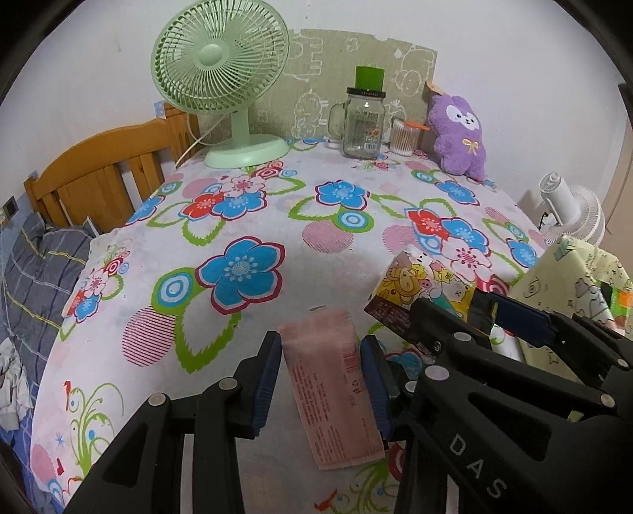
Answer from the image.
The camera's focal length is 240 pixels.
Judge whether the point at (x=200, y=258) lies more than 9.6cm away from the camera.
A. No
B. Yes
B.
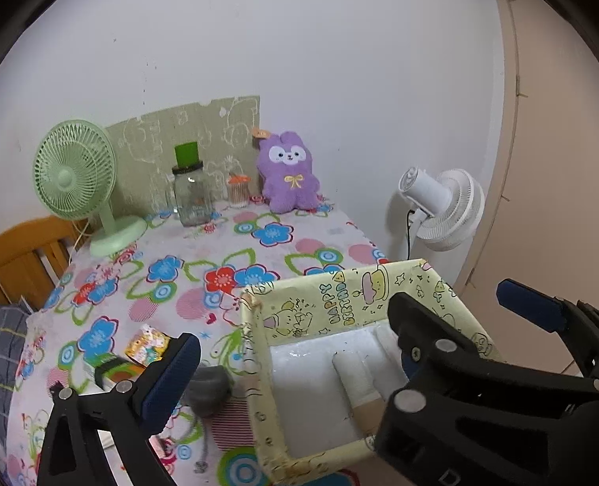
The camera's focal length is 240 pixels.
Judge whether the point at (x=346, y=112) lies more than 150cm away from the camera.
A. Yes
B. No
B.
